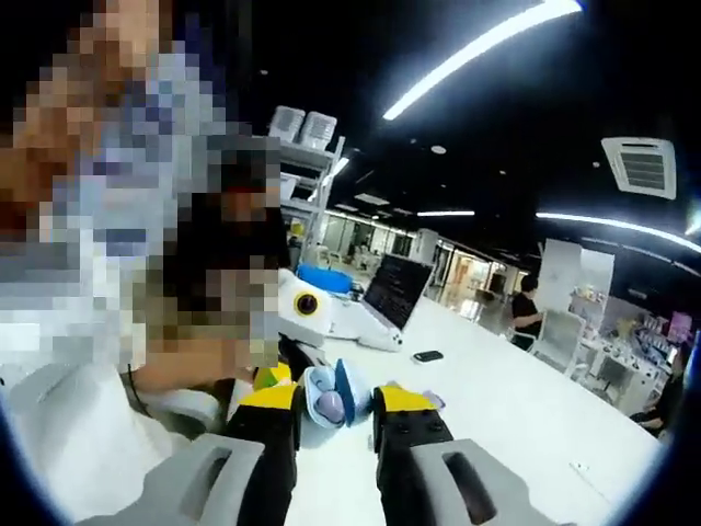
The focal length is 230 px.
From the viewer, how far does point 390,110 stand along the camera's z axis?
78.26 inches

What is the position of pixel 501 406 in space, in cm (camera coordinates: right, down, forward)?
(38.2, 30.8, 39.2)

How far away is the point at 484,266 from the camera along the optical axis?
5.12 metres

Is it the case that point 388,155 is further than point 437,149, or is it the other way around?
point 388,155

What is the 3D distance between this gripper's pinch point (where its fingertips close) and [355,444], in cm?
23.1

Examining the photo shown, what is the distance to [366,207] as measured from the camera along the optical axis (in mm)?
5531

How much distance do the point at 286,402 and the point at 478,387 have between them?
59.3cm

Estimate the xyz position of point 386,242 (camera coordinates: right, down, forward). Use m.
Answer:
(1.087, -0.849, 5.534)

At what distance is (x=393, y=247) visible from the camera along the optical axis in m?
5.53

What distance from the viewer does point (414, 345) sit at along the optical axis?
0.69 metres

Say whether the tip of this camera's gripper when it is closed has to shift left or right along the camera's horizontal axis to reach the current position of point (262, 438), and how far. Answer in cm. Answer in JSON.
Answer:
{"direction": "left", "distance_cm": 3.7}

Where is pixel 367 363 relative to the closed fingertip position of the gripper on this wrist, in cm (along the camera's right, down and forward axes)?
(5.1, 15.1, 40.1)

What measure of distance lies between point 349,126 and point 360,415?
3.50 meters

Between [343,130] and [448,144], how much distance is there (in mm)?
1544

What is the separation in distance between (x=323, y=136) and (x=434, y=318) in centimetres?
196.9

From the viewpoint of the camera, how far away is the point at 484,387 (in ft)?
1.57

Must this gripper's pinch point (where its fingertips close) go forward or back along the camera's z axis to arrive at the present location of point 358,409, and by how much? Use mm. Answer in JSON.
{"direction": "back", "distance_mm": 32}

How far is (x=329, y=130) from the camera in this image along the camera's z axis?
6.586ft

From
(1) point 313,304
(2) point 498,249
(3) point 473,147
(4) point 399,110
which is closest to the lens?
(1) point 313,304

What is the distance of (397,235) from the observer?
5.52 m

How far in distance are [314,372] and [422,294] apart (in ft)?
1.93

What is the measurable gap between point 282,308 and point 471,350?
31.04 inches

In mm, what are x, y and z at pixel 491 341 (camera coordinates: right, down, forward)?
(716, 305, 909)

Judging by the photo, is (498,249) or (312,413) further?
(498,249)

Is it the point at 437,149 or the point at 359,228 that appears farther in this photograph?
the point at 359,228

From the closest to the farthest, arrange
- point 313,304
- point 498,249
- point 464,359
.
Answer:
point 313,304
point 464,359
point 498,249

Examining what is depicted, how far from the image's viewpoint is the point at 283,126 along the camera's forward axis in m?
1.86
